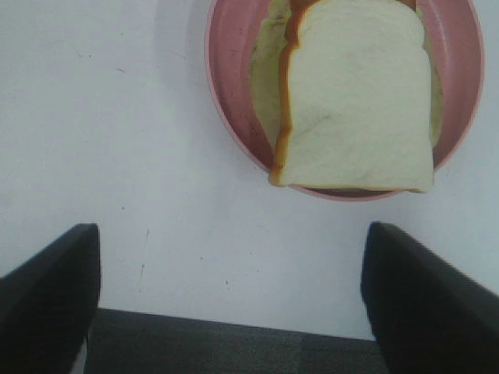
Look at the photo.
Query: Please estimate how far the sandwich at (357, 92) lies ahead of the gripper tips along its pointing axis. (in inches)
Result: Close to 7.5 inches.
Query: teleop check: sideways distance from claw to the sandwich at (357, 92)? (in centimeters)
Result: From here, 8.6 centimeters right.
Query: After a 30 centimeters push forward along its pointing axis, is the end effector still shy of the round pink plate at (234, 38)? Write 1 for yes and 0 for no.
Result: 0
